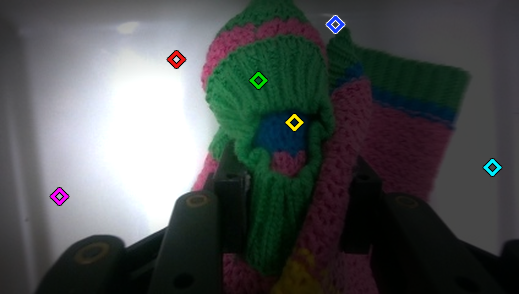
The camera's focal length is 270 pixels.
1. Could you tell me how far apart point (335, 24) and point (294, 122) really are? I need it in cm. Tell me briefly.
approx 6.5 cm
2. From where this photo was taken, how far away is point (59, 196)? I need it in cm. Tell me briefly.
Approximately 11.1 cm.
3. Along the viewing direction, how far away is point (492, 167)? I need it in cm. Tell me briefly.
Around 13.2 cm.
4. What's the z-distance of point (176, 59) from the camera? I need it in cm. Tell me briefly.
11.2 cm.
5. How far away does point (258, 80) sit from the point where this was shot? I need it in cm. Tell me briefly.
It's 8.0 cm away.
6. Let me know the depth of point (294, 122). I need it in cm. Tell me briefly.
It's about 8.1 cm away.
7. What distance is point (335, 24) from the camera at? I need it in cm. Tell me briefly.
11.9 cm.
